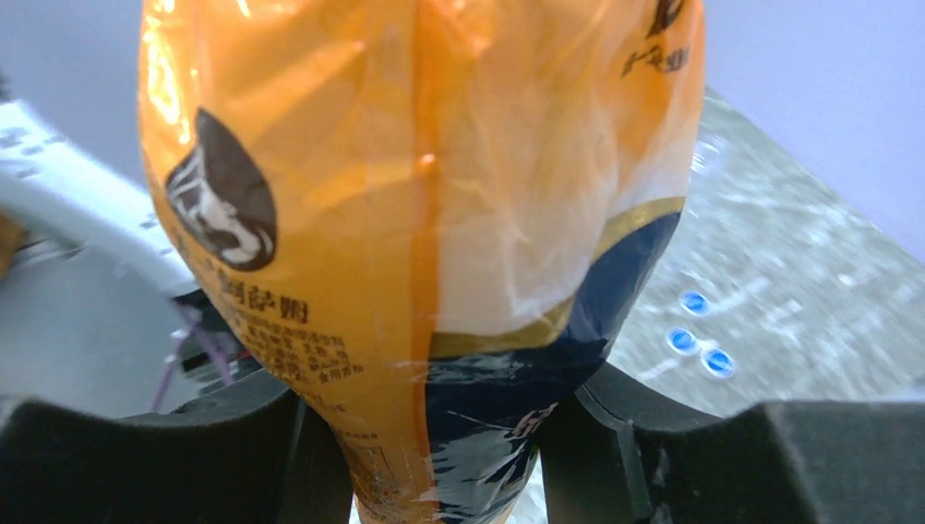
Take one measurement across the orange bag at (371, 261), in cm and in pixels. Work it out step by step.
Physical size ≈ 6.7 cm
Opposite edges: (184, 261), (656, 261)
Apparent size = 656 - 184 = 472 px
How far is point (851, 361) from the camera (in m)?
0.498
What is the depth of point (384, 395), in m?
0.068
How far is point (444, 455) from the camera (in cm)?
8.0
